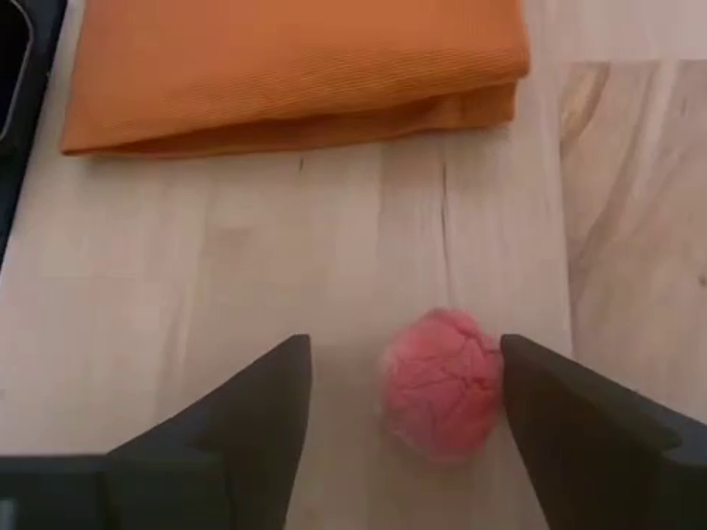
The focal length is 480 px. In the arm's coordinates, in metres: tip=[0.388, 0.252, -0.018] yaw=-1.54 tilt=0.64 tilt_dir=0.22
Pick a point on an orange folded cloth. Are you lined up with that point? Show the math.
Orange folded cloth: pixel (292, 66)
Where the gripper would land if lowered straight down: (413, 350)
Gap right in the image ≈ -0.024 m
Gap up in the image ≈ 0.060 m
Image right, in the arm's axes = (cos(yaw), sin(yaw)) = (cos(-1.54), sin(-1.54)) = (0.031, -1.000)
Image up, in the arm's axes = (-sin(yaw), cos(yaw)) = (1.000, 0.031)
Move = gap right × image right + gap up × image up = -0.024 × (0.031, -1.000) + 0.060 × (1.000, 0.031) = (0.059, 0.026) m
Goal = tip + move = (0.388, 0.252) + (0.059, 0.026) = (0.447, 0.278) m
Length of the move = √(0.059² + 0.026²) = 0.064 m
Lined up (within 0.02 m)? 0.064 ≥ 0.02, so no
